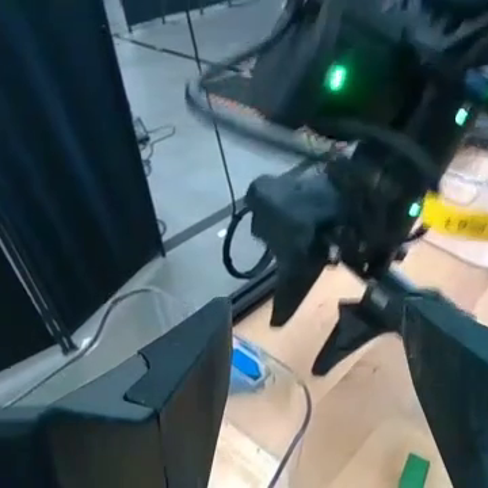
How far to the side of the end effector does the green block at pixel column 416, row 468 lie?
Right 9.1cm
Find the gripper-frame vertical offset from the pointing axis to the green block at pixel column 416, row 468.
Down 20.0cm
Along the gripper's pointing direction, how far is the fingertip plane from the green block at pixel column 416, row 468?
14.5cm
